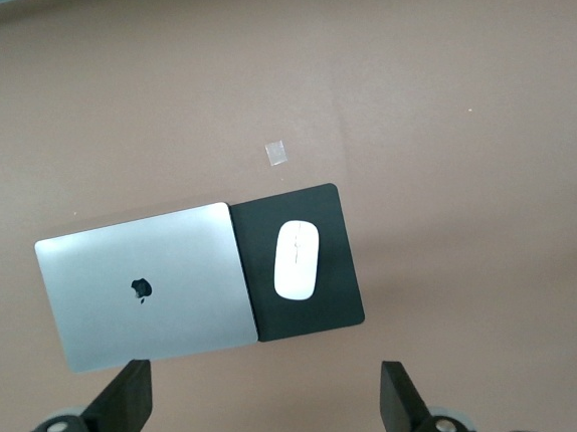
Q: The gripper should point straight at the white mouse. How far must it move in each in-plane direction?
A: Right by 2.0 cm, up by 0.7 cm
